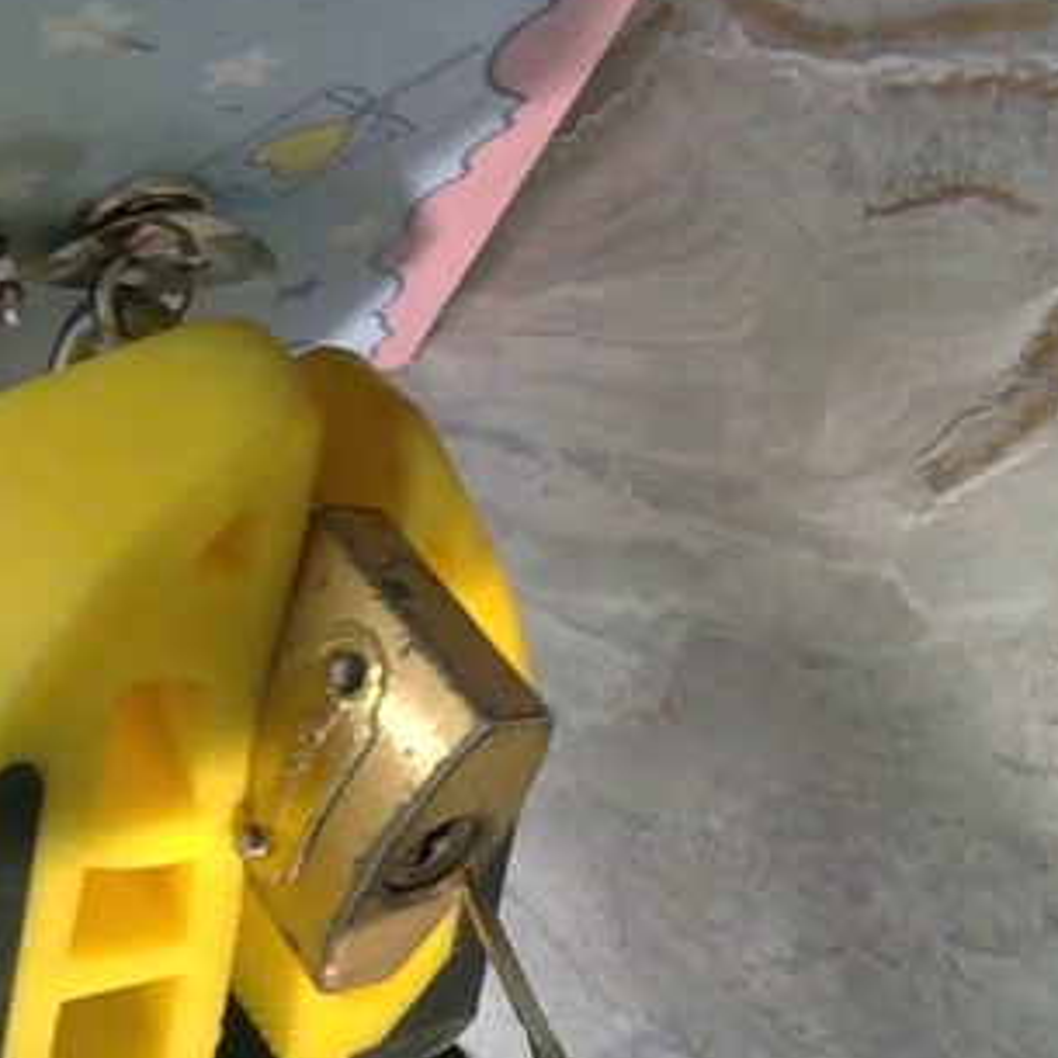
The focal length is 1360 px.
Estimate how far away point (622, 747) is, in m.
0.190
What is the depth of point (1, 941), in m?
0.096
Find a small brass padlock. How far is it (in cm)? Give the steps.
Location: (379, 747)
Endpoints: (328, 989), (443, 585)
Size in pixels = sqrt((443 - 328)^2 + (989 - 585)^2) = 420 px
Actual size: about 3.3 cm
Distance from the camera = focal length * actual size / size in pixels = 1360 * 3.3 / 420 = 10.7 cm
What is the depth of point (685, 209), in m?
0.132
